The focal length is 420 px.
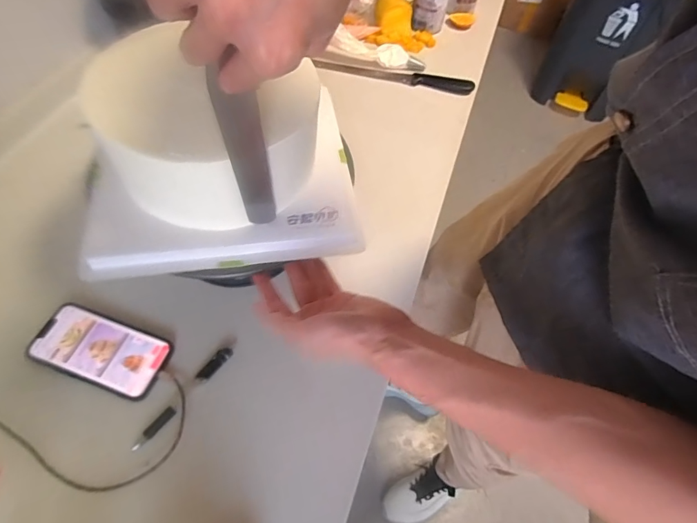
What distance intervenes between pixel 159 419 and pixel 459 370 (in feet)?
1.097

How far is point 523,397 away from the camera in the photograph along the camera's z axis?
0.287 meters

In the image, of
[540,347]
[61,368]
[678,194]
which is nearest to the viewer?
[678,194]

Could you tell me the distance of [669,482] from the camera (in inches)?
9.00

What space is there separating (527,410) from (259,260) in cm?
27.4

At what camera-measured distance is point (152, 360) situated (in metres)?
0.482

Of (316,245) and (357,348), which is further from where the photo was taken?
(316,245)

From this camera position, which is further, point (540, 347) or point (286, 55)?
point (540, 347)

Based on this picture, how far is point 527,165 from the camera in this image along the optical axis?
181.2 centimetres

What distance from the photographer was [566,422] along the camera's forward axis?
26.5 centimetres

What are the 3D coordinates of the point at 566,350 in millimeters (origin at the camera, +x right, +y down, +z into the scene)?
(183, 74, 353)

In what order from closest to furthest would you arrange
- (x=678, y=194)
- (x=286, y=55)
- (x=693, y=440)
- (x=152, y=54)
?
1. (x=286, y=55)
2. (x=678, y=194)
3. (x=693, y=440)
4. (x=152, y=54)

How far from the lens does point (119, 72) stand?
1.313 ft

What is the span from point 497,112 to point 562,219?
2.003 meters

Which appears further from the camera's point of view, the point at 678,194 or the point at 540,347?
the point at 540,347

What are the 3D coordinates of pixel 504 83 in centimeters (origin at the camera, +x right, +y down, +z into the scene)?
(83.0, -94.8, 225.3)

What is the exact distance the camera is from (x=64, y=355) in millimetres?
471

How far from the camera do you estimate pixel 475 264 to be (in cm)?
53.4

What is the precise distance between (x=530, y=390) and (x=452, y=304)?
349mm

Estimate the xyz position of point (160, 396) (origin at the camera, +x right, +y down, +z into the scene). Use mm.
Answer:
(-209, 150, 470)

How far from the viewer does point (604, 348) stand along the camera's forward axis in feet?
1.062

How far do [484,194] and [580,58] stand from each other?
80.2 centimetres

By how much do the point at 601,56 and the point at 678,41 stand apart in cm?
208.4
